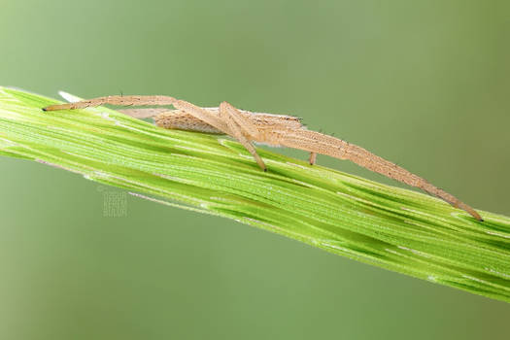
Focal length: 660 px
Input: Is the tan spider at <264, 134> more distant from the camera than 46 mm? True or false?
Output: False
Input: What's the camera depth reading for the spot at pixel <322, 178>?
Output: Looks like 30 mm.
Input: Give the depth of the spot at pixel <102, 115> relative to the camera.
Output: 30 mm or so.
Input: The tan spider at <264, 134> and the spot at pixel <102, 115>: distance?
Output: Straight line: 9 mm.
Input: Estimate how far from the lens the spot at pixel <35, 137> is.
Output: I'd estimate 28 mm.
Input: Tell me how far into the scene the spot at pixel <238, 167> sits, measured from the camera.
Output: It's 30 mm away.
